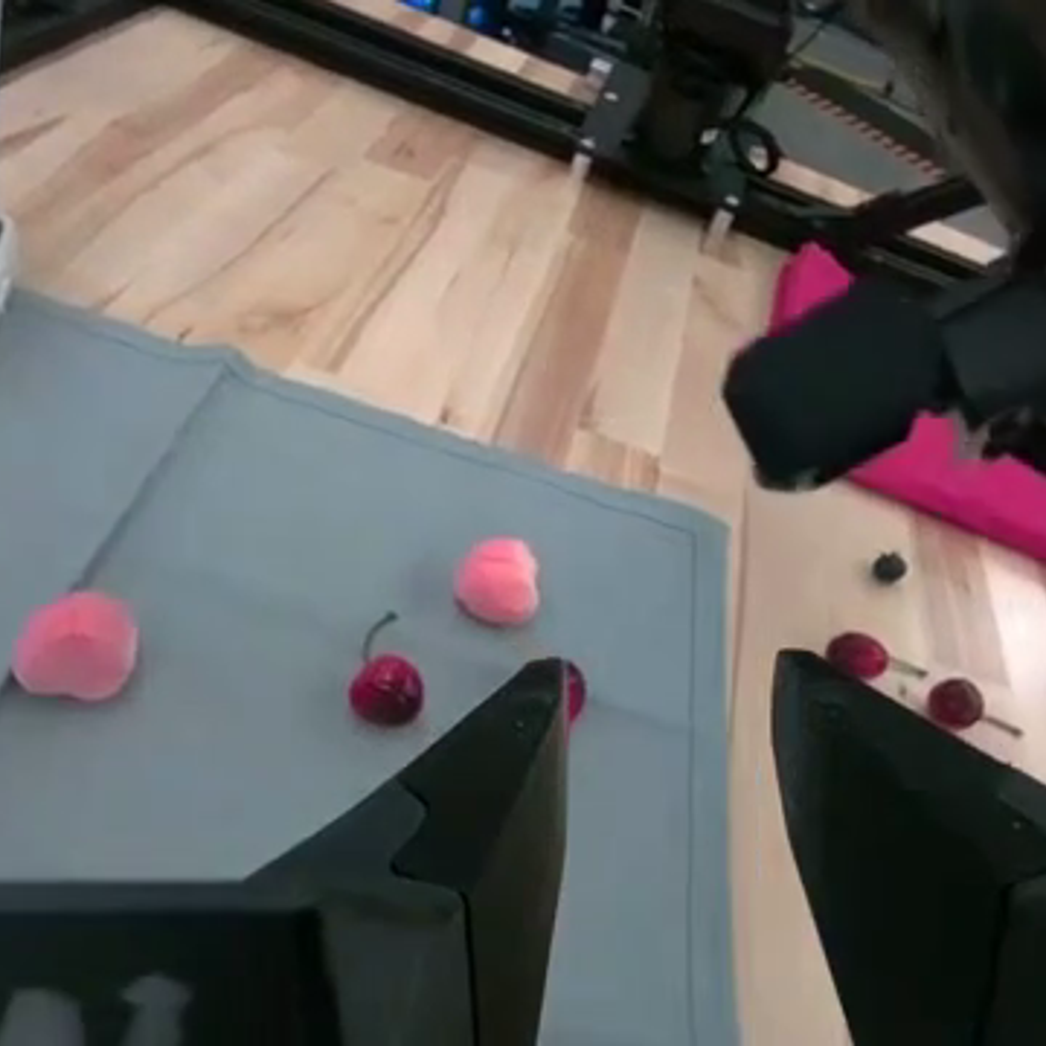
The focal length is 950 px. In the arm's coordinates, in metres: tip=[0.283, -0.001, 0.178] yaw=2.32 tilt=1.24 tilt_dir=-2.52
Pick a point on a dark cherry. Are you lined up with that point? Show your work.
Dark cherry: at (390, 690)
Going straight down, the gripper lands: below the image
Error right in the image ≈ -0.017 m
Error up in the image ≈ 0.126 m
Image right, in the arm's axes = (cos(yaw), sin(yaw)) = (cos(2.32), sin(2.32)) = (-0.681, 0.732)
Image up, in the arm's axes = (-sin(yaw), cos(yaw)) = (-0.732, -0.681)
Move = error right · image right + error up · image up = -0.017 · (-0.681, 0.732) + 0.126 · (-0.732, -0.681) = (-0.081, -0.098) m
Target = tip + move = (0.283, -0.001) + (-0.081, -0.098) = (0.202, -0.099) m
Distance to move = √((-0.081)² + (-0.098)²) = 0.127 m
Lined up (within 0.02 m)? 0.127 ≥ 0.02, so no
